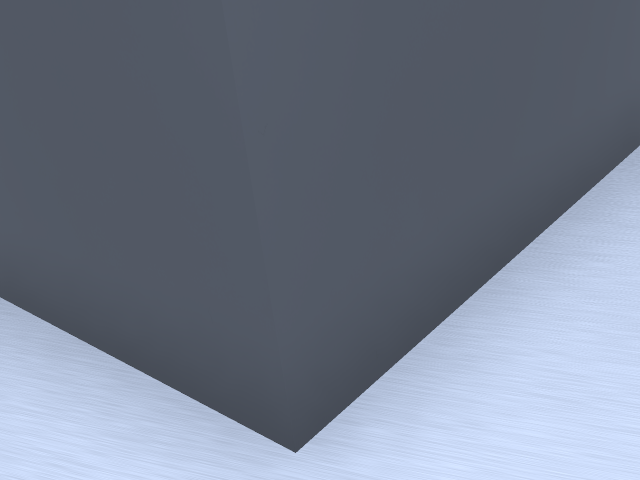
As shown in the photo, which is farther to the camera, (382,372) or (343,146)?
(382,372)

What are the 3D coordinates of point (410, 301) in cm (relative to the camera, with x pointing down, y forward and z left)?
(1.9, 25.0, -2.9)

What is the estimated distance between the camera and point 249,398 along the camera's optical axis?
225 mm

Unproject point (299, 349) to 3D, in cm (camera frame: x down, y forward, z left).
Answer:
(2.9, 21.2, 0.5)

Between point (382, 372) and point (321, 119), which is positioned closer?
point (321, 119)

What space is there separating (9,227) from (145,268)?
80 millimetres

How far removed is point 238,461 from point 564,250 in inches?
6.06

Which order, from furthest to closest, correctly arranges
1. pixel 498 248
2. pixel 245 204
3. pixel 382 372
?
pixel 498 248 → pixel 382 372 → pixel 245 204

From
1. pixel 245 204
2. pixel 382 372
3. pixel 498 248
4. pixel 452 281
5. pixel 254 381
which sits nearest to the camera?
pixel 245 204

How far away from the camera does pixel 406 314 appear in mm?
250

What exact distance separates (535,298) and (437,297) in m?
0.038

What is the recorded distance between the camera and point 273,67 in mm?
180

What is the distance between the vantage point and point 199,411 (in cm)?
24.2

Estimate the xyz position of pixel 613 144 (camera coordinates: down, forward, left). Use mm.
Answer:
(-43, 356, -132)

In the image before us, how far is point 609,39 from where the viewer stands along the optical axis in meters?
0.325

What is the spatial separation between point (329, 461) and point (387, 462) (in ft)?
0.052

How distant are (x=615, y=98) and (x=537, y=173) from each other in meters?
0.073

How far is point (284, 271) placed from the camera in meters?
0.199

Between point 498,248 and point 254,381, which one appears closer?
point 254,381

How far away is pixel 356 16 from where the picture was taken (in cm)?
19.8

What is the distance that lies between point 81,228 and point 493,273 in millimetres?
146

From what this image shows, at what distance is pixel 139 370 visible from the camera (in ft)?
0.866

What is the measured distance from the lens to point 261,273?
0.196 metres
